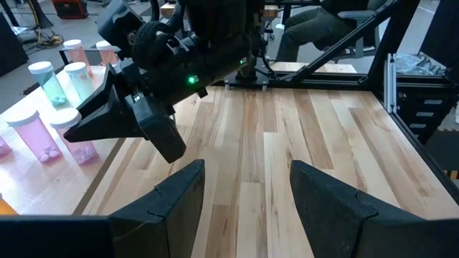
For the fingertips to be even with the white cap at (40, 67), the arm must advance 23.7 cm.
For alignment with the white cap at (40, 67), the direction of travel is left.
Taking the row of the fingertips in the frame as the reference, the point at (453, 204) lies below it.
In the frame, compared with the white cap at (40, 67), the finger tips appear lower.
